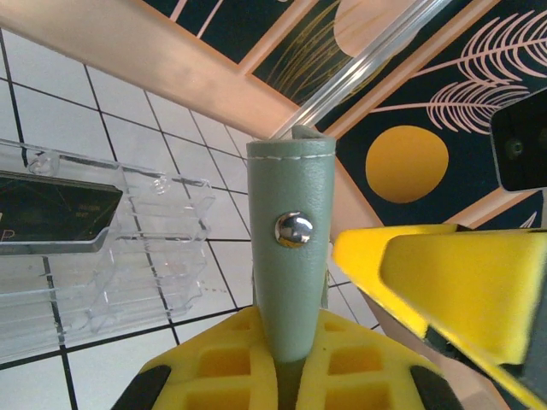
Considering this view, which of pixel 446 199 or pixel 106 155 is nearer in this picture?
pixel 106 155

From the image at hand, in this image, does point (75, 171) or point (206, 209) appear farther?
point (206, 209)

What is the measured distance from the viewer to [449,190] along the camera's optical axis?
27.56 inches

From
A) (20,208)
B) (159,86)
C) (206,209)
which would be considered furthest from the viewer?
(159,86)

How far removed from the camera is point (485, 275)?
0.08 meters

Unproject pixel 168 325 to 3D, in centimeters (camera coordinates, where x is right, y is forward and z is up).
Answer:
(-10.0, 32.6, -11.5)

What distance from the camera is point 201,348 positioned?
7.0 cm

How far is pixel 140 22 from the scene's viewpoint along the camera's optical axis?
508 millimetres

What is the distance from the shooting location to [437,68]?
2.419 ft

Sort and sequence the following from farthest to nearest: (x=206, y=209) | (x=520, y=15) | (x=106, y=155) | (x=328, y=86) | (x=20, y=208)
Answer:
(x=328, y=86) → (x=520, y=15) → (x=206, y=209) → (x=106, y=155) → (x=20, y=208)

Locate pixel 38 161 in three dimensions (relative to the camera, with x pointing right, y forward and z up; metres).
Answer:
(-0.230, 0.330, 0.045)

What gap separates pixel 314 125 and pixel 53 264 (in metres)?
0.73

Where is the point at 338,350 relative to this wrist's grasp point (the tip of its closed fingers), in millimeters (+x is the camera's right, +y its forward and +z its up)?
(13, -23, 4)

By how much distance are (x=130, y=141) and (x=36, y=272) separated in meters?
0.24

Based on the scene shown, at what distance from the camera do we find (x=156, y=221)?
1.313 feet

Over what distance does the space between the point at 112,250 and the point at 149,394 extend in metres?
0.30

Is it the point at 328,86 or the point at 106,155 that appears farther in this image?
the point at 328,86

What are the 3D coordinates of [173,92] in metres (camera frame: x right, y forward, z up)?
(-0.185, 0.637, 0.216)

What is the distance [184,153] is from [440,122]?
1.788 feet

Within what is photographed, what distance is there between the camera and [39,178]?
206 millimetres

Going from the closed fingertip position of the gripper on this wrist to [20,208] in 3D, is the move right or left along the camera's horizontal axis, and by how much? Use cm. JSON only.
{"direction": "left", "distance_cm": 15.5}

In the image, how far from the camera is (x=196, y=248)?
16.59 inches

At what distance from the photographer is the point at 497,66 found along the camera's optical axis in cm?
67.4

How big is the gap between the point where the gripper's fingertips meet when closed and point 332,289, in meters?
0.56

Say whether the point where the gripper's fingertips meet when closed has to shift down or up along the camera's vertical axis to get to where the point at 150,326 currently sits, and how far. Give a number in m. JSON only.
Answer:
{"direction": "down", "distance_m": 0.077}

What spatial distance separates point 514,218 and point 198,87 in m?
0.65

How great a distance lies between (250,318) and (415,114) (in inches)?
30.81
